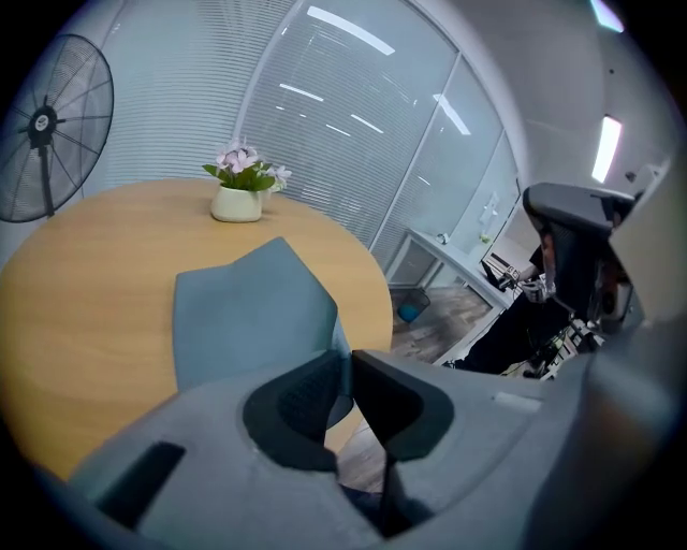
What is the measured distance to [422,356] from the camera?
4.031ft

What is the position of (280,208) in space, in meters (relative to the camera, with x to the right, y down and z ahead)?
(-0.224, -0.224, 0.540)

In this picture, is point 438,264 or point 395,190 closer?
point 395,190

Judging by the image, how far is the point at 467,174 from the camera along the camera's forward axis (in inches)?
49.52

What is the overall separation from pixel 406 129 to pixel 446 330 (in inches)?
77.76

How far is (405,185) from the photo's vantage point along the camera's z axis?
1.111 meters

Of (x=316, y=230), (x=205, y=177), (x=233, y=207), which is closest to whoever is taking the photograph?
(x=233, y=207)

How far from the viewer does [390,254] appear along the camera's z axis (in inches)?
59.67

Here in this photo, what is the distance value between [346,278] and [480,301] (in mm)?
3985

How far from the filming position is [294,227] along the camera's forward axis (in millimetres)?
442

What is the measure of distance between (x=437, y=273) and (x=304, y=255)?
2.251m

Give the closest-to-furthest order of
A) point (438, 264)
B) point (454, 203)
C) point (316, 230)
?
point (316, 230), point (454, 203), point (438, 264)

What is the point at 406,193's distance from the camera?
3.809ft

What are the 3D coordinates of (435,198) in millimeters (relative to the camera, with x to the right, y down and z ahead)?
(844, -670, 1298)

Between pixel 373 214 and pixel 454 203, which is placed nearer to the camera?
pixel 373 214

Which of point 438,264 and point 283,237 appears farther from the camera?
point 438,264

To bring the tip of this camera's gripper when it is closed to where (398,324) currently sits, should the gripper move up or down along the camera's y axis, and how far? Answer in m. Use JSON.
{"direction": "down", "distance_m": 0.460}

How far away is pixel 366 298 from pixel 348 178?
35.46 inches

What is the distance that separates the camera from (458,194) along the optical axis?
4.554ft

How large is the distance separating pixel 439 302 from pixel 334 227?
218.0 centimetres

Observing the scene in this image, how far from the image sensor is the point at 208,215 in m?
0.316

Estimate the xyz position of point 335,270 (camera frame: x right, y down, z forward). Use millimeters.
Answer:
(-16, -2, 332)

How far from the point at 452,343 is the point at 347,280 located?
72.03 inches

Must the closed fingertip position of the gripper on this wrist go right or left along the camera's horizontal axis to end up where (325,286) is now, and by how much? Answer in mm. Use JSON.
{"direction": "left", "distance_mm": 38}

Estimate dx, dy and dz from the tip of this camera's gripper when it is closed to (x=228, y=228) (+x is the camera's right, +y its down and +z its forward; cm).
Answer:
(-25.9, -14.7, 19.5)

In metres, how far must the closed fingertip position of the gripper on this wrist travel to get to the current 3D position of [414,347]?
1.463

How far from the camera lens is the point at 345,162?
2.837 feet
